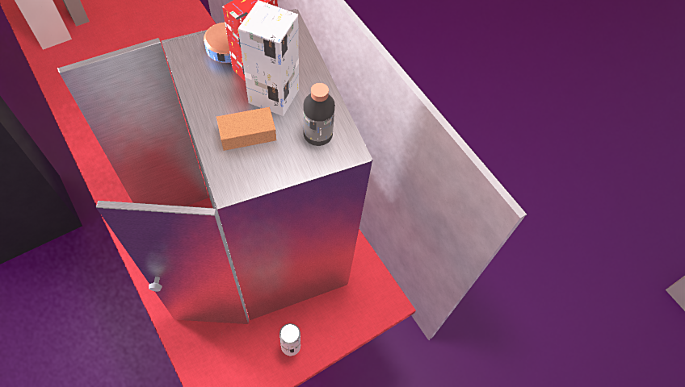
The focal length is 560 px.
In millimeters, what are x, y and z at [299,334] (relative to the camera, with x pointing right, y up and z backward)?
(-109, -356, -1424)

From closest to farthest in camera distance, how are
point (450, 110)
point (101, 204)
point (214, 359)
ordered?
point (101, 204)
point (214, 359)
point (450, 110)

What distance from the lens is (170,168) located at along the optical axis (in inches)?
60.11

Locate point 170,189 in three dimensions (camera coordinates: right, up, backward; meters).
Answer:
(-0.489, 0.013, -1.609)

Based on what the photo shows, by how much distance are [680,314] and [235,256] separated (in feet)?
6.987

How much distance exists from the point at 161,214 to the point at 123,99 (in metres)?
0.393

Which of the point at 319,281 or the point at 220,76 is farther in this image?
the point at 319,281

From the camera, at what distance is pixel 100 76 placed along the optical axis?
1159 millimetres

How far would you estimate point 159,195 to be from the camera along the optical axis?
1.609 metres

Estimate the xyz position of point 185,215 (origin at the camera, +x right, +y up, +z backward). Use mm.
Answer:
(-273, -39, -980)

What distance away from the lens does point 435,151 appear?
1535mm

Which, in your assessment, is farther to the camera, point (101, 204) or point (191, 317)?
point (191, 317)

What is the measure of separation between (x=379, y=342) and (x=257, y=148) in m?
1.458

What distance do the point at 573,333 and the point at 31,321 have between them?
87.05 inches

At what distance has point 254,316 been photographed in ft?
5.094

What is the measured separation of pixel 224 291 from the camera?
132.5cm

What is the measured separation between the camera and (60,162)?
102.74 inches

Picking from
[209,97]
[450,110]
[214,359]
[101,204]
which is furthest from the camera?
[450,110]

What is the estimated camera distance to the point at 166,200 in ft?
5.402

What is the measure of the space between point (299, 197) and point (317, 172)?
64mm

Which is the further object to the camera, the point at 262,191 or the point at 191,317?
the point at 191,317

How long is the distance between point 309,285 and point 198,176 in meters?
0.454

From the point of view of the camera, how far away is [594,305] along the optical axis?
2425mm
